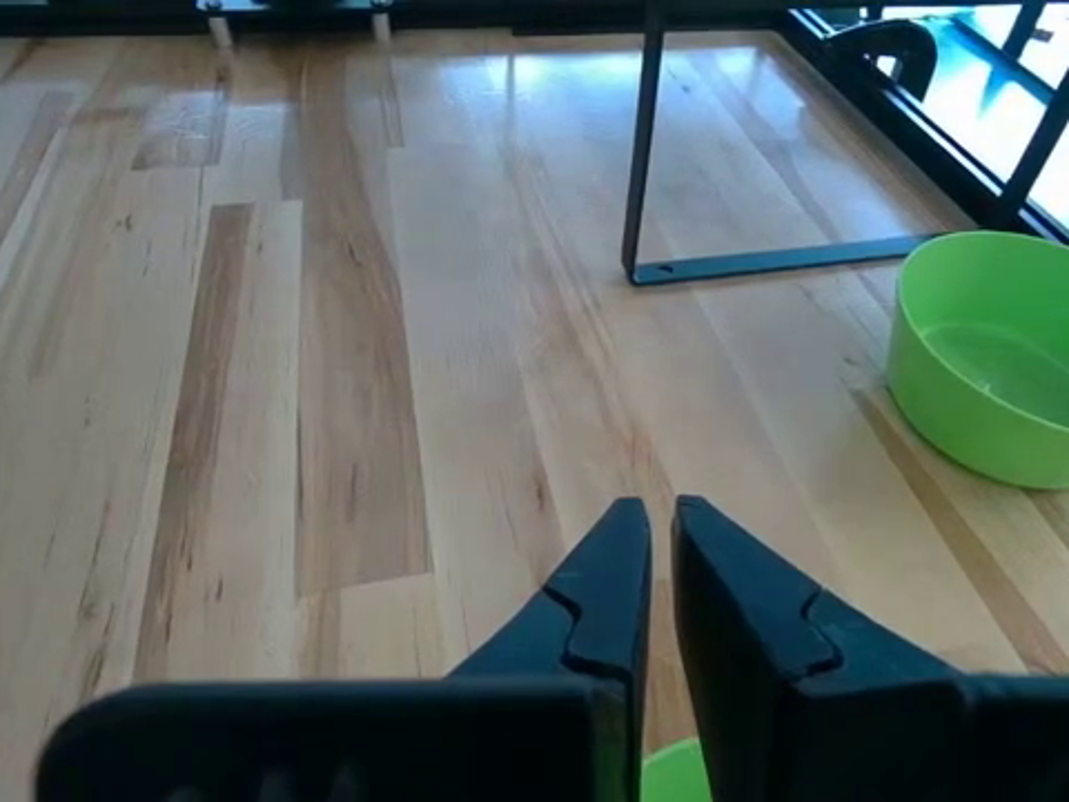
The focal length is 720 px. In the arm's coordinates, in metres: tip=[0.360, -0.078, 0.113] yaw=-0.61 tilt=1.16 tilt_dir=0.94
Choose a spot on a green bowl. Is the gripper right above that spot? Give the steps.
Green bowl: pixel (1056, 370)
Going straight down, the gripper lands at: (612, 800)
Gap right in the picture: about 0.203 m
Gap up in the picture: about 0.176 m
Picture right, in the arm's axes = (cos(yaw), sin(yaw)) = (cos(-0.61), sin(-0.61)) = (0.820, -0.573)
Picture up, in the arm's axes = (-sin(yaw), cos(yaw)) = (0.573, 0.820)
Move = gap right * picture right + gap up * picture up = 0.203 * (0.820, -0.573) + 0.176 * (0.573, 0.820) = (0.267, 0.028) m
Target = tip + move = (0.360, -0.078) + (0.267, 0.028) = (0.627, -0.050) m
Distance to move = sqrt(0.267^2 + 0.028^2) = 0.268 m
Lined up (within 0.02 m)? 0.268 >= 0.02, so no
